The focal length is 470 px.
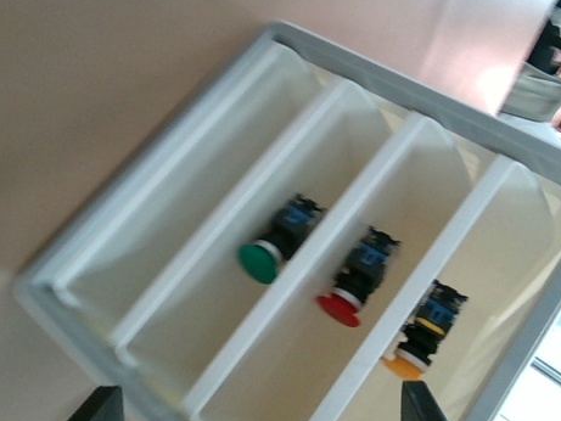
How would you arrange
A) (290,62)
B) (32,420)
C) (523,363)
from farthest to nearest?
1. (32,420)
2. (290,62)
3. (523,363)

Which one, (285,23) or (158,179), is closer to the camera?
(158,179)

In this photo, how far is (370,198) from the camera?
12.71 inches

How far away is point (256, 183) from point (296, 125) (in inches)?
2.09

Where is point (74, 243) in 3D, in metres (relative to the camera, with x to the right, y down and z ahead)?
(-0.144, 0.023, 0.333)

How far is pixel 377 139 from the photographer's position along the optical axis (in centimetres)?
37.7

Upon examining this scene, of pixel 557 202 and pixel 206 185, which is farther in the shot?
pixel 206 185

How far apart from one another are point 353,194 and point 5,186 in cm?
21.6

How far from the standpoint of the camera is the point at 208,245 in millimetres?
319

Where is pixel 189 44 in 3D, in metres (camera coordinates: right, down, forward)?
(-0.065, -0.118, 0.339)

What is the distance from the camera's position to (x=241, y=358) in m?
0.284

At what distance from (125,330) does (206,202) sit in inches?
4.70

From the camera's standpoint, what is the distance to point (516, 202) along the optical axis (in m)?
0.323

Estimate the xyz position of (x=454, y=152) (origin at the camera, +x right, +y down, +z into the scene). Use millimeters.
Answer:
(125, -41, 334)

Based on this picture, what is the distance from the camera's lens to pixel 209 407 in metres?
0.282

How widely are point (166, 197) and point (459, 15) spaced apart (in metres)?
0.606

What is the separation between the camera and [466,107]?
0.314 m

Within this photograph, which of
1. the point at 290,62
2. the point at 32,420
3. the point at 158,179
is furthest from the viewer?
the point at 32,420

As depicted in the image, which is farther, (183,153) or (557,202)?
(183,153)

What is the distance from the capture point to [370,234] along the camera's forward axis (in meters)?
0.370

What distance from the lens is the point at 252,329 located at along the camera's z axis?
0.285 metres

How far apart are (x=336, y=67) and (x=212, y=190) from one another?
0.138 metres

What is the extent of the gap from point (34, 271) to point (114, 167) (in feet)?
0.296
